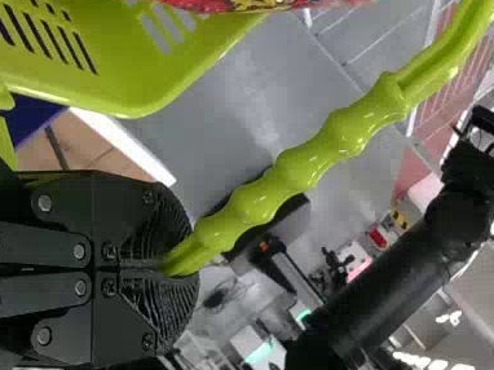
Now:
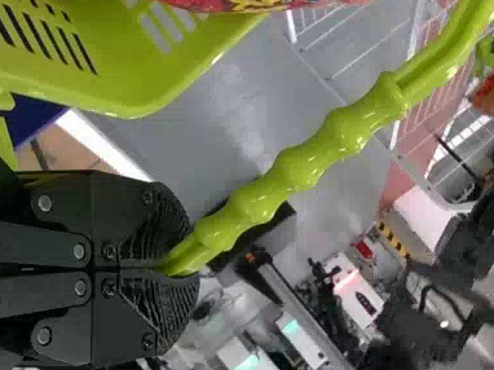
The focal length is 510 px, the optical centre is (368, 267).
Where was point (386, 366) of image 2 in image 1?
moved
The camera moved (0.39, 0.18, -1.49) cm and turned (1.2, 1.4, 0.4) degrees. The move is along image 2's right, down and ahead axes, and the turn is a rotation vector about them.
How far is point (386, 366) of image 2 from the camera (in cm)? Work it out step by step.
In image 1: it moved, so can't triangulate
Estimated depth ≈ 55.2 cm
